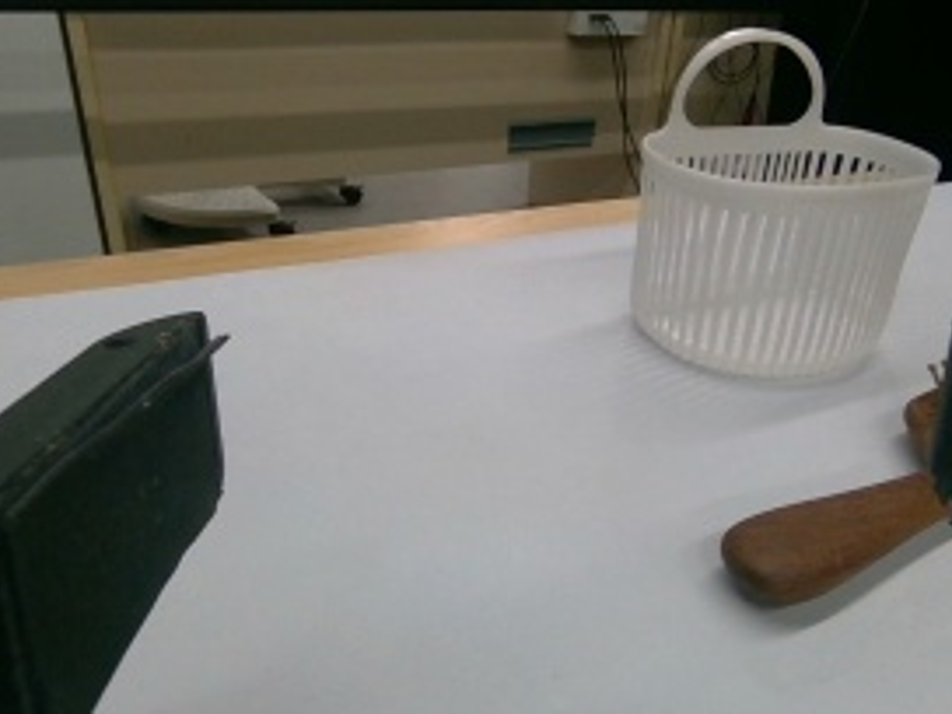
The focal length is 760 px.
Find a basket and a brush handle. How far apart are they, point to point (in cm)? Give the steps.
Basket: pixel (785, 204), depth: about 30.0 cm
Brush handle: pixel (817, 540), depth: about 23.1 cm
Difference across the image: about 11.2 cm
Depth difference = 30.0 - 23.1 = 6.9 cm
Straight-line distance = sqrt(difference across the image^2 + depth difference^2) = sqrt(11.2^2 + 6.9^2) = 13.2 cm
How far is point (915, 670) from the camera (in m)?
0.21
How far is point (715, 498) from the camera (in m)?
0.27
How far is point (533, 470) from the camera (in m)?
0.28
